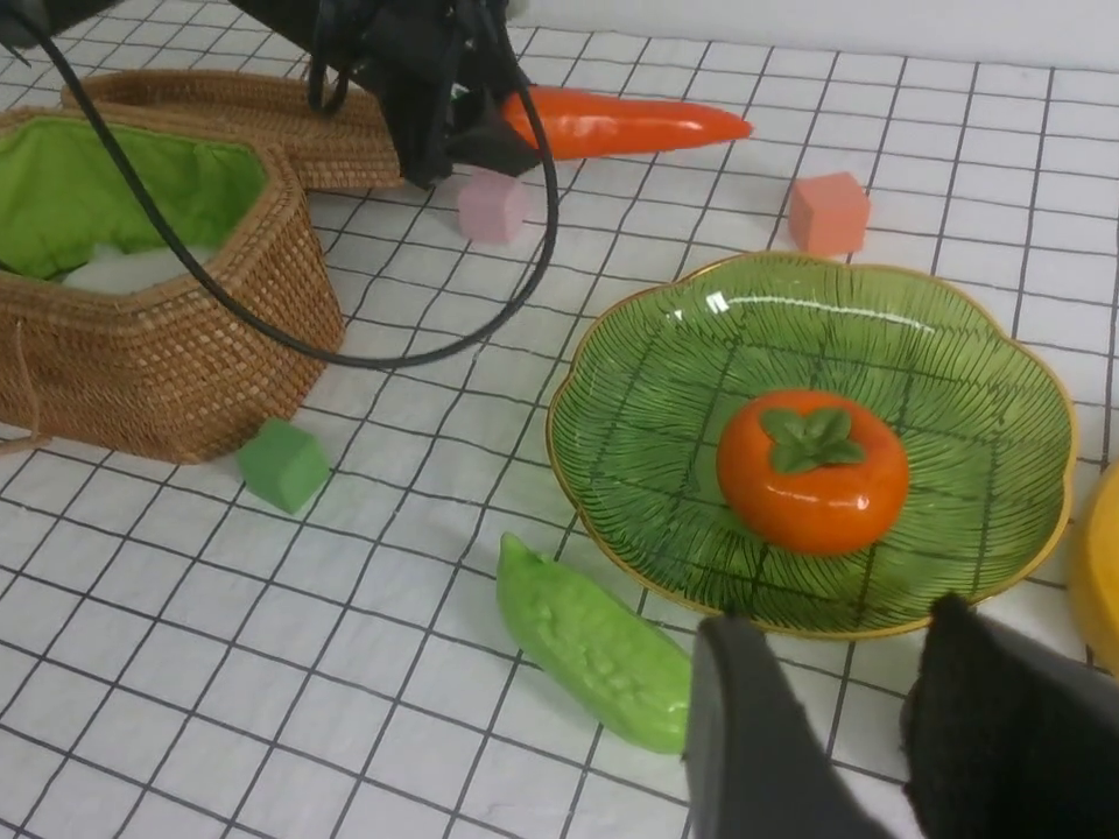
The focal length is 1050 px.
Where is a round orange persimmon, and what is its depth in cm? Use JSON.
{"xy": [810, 458], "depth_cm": 50.0}
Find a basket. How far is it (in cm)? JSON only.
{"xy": [138, 374], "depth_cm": 57.4}
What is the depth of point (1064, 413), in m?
0.515
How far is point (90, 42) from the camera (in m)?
1.031
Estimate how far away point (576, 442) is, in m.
0.577
